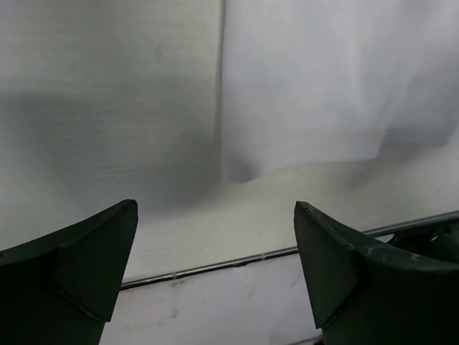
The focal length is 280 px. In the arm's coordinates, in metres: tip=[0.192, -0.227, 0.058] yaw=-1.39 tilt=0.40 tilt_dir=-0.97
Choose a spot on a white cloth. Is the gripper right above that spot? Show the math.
White cloth: at (301, 80)
Where the gripper would land: (191, 158)
Error right in the image ≈ 0.070 m
Error up in the image ≈ 0.043 m
Image right, in the arm's axes = (cos(yaw), sin(yaw)) = (cos(-1.39), sin(-1.39)) = (0.180, -0.984)
Image up, in the arm's axes = (-sin(yaw), cos(yaw)) = (0.984, 0.180)
Move = error right × image right + error up × image up = 0.070 × (0.180, -0.984) + 0.043 × (0.984, 0.180) = (0.055, -0.061) m
Goal = tip + move = (0.192, -0.227) + (0.055, -0.061) = (0.247, -0.288) m
Distance to move = √(0.055² + (-0.061)²) = 0.082 m
Lined up (within 0.02 m)? 0.082 ≥ 0.02, so no
